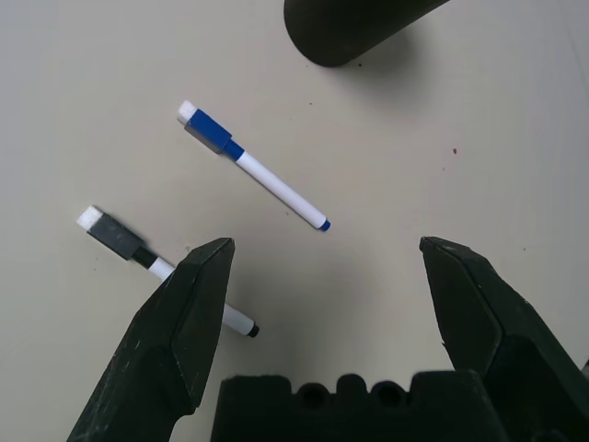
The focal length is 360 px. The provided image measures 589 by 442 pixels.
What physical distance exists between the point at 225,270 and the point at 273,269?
10.4 centimetres

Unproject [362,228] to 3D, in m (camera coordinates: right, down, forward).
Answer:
(0.048, 0.005, 0.248)

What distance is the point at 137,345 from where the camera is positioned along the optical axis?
2.97 inches

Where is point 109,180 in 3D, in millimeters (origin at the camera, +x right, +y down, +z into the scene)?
(-92, -20, 181)

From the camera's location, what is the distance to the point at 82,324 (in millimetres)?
175

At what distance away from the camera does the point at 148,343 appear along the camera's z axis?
7.5cm

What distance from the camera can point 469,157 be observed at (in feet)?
0.966

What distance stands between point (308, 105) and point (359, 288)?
0.411 feet

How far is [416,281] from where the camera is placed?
268 millimetres

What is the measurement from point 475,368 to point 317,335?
15.1cm

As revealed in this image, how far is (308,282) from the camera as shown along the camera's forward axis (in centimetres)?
22.9

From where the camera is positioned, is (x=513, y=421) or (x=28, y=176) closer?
(x=513, y=421)

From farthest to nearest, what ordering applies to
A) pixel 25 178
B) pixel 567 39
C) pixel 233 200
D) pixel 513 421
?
pixel 567 39
pixel 233 200
pixel 25 178
pixel 513 421

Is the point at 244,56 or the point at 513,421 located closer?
the point at 513,421

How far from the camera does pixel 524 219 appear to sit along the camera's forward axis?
1.065 ft

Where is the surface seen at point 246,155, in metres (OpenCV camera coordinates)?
(-0.026, -0.037, 0.206)

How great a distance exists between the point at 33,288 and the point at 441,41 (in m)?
0.314

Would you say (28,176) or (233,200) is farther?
(233,200)

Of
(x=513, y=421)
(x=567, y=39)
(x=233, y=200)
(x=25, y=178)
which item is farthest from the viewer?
(x=567, y=39)

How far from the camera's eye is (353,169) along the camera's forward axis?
24.5cm

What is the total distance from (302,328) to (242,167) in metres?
0.106

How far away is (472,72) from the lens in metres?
0.297
